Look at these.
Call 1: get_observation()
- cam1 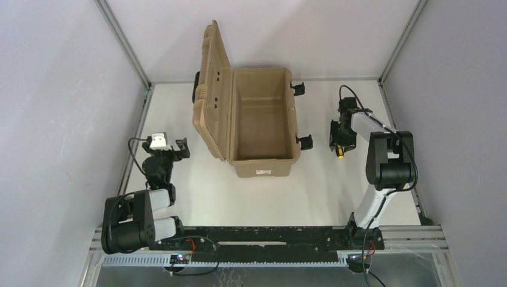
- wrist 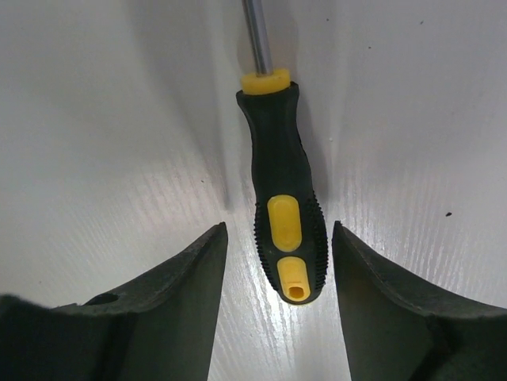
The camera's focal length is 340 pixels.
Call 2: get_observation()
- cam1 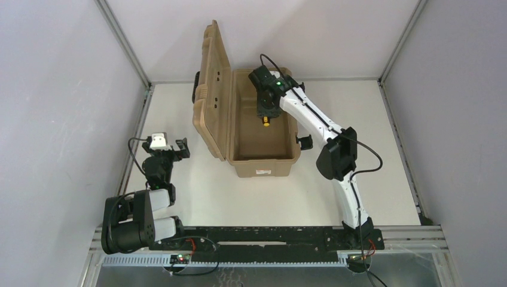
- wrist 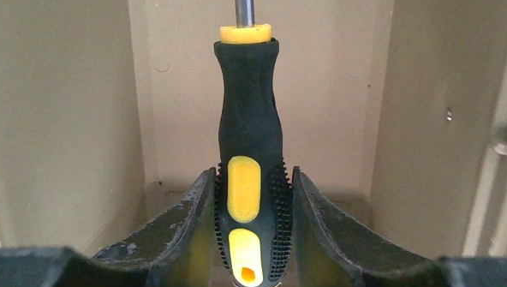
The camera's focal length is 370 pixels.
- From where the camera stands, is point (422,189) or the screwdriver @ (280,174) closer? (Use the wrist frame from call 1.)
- The screwdriver @ (280,174).
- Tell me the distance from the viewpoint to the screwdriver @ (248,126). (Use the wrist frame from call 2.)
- Roughly 0.121 m.
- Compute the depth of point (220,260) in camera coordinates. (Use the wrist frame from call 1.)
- Roughly 0.133 m.
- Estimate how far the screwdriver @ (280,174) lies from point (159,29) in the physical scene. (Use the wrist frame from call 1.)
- Roughly 0.064 m.
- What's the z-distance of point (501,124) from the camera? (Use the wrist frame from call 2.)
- Roughly 0.123 m.
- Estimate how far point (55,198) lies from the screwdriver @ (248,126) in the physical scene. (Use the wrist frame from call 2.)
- Roughly 0.141 m.
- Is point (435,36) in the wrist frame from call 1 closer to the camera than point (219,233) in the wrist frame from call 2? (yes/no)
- Yes.
